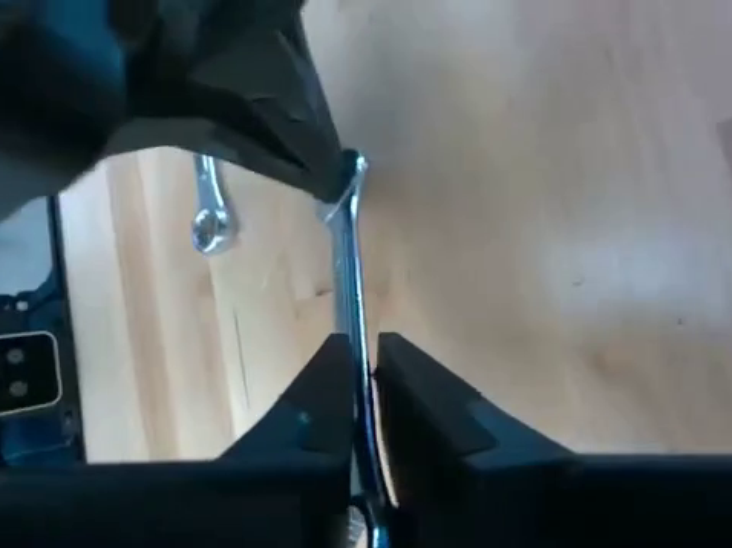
Operator: Q: lateral offset of the silver wrench @ (215, 222) from the end effector's fingertips. Answer in mm. Reply in plain English.
Robot: 62 millimetres to the left, approximately.
Operator: How much more forward travel do the fingers need to be level with the silver wrench @ (215, 222) in mm? Reply in plain English.
Robot: Still 107 millimetres.
